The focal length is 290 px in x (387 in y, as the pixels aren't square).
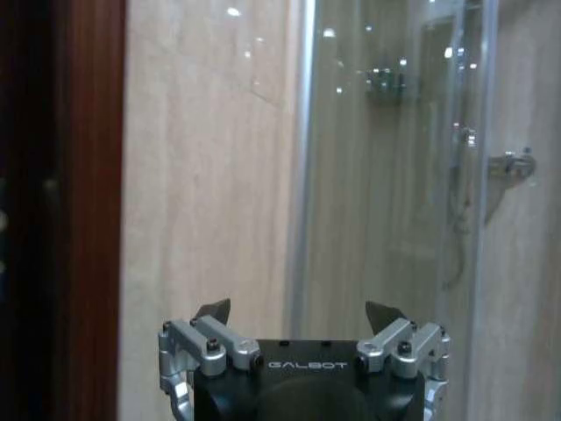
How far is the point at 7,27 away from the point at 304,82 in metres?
0.624

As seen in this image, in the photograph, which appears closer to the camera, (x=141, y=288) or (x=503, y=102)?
(x=141, y=288)

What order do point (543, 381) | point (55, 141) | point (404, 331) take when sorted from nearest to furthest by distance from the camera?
point (404, 331) → point (55, 141) → point (543, 381)

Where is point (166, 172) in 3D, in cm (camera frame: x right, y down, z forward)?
(-20.0, -4.9, 48.0)

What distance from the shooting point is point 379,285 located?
71.8cm

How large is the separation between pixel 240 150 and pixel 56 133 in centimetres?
33.1

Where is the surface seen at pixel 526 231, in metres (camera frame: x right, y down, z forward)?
(1.043, 0.067, 1.214)

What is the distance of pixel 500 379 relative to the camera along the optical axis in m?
1.244

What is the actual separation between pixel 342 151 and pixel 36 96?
63.1 centimetres

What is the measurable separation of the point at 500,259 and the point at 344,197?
95.5 centimetres

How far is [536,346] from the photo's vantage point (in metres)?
1.178

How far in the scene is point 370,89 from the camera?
0.743 meters

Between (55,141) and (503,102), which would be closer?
(55,141)

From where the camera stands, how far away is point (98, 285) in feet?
1.278

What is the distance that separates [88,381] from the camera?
0.388m

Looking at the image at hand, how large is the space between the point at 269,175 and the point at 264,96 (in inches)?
5.79

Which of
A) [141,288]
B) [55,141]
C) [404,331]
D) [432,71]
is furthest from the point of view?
[432,71]

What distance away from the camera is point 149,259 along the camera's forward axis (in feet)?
1.522

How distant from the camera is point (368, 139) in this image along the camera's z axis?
0.741 m

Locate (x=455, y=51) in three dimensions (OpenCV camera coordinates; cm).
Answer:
(38.8, -27.2, 64.1)

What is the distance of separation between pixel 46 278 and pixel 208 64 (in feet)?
1.197

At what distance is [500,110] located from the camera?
1288 mm

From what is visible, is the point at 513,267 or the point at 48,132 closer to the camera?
the point at 48,132
